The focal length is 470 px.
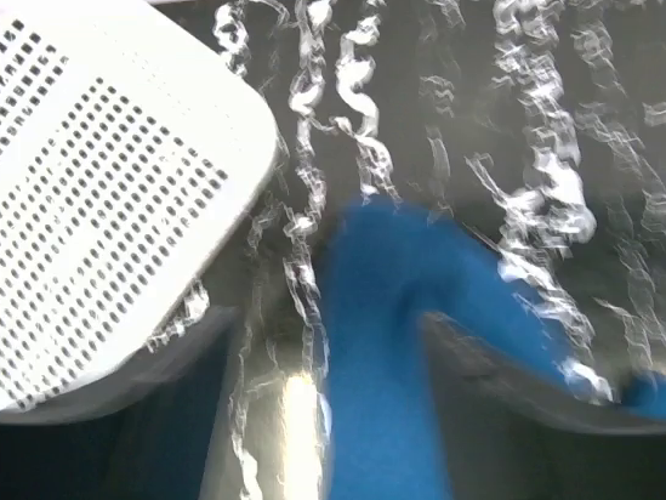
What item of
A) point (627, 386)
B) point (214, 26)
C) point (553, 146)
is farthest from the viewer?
point (214, 26)

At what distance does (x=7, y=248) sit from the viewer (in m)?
0.395

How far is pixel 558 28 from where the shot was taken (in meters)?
0.353

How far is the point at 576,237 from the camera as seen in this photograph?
1.089 feet

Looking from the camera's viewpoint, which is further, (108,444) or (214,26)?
(214,26)

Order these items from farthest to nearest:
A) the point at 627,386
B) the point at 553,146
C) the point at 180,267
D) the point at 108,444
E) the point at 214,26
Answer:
1. the point at 214,26
2. the point at 553,146
3. the point at 627,386
4. the point at 180,267
5. the point at 108,444

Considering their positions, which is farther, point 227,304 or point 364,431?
point 227,304

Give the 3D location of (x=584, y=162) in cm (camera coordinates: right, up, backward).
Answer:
(18.0, 6.3, -33.8)

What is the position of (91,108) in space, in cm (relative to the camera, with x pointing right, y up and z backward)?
(-20.4, 11.9, -39.9)

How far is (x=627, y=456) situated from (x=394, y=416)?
11.82 inches

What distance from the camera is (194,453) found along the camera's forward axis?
11.1 cm

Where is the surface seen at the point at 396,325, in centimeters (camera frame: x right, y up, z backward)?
(4.6, -5.5, -34.2)

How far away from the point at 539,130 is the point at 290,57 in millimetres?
200

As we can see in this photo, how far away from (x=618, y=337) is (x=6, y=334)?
47.0 centimetres

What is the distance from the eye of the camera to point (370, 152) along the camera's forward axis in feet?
1.191

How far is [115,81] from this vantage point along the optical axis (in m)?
0.392

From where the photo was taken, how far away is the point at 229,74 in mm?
275

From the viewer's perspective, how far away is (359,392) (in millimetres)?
339

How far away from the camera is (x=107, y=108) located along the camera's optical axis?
396mm

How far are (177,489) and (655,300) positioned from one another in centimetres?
33.6

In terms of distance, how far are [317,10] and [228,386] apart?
0.306 m

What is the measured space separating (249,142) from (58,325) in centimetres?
24.4

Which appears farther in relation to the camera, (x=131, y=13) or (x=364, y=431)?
(x=364, y=431)
